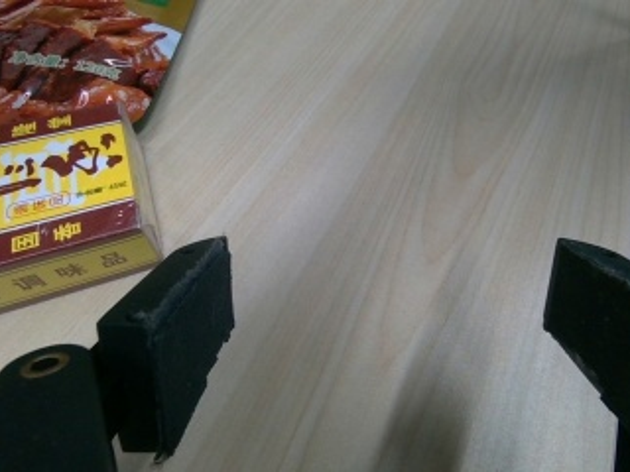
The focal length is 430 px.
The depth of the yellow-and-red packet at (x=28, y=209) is 13.4 cm.
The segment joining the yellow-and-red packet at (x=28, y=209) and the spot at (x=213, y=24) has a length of 14.1 cm.
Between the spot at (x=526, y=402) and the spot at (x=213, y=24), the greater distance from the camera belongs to the spot at (x=213, y=24).
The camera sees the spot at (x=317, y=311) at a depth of 14.0 cm.
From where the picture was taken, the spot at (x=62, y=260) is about 13.1 cm away.
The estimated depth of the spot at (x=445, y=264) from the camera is 14.8 cm.
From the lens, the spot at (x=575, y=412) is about 12.1 cm away.
